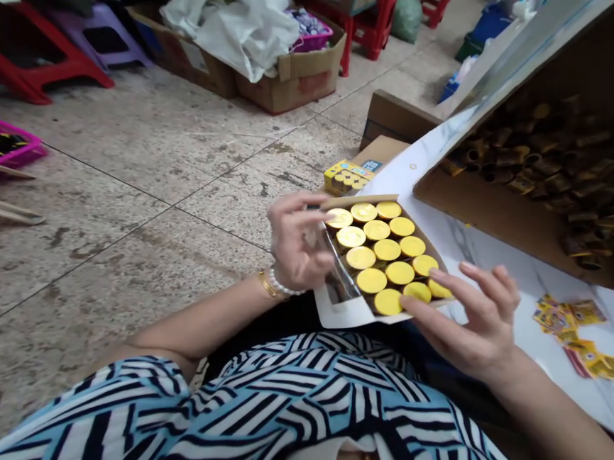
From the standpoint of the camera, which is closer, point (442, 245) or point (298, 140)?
point (442, 245)

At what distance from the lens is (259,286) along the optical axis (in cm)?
29.3

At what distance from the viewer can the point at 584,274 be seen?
1.046 ft

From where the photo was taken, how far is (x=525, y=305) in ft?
0.985

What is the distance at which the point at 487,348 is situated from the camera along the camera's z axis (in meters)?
0.155

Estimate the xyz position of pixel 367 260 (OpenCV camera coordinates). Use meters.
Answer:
(0.064, 0.044, 0.234)

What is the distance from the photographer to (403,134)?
0.946 m

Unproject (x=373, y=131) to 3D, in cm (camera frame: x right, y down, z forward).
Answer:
(31.2, -61.1, 102.9)

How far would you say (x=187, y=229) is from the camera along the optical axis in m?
1.113

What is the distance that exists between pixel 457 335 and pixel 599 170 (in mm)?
499

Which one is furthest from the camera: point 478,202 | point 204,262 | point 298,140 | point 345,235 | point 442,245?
point 298,140

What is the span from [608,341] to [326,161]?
127.4 cm

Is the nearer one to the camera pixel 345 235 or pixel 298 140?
pixel 345 235

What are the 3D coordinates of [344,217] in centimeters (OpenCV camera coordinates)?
(4.3, -1.9, 25.8)

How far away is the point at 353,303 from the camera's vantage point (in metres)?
0.221

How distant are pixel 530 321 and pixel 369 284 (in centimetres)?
31.8

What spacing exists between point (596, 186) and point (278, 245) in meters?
0.580

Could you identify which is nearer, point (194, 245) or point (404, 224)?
point (404, 224)

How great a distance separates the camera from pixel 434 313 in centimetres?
17.5

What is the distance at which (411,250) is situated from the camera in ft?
0.791

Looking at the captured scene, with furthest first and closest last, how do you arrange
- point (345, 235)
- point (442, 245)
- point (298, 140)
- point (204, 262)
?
point (298, 140), point (204, 262), point (442, 245), point (345, 235)

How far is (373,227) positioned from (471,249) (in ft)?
0.728

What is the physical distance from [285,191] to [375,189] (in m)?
0.814
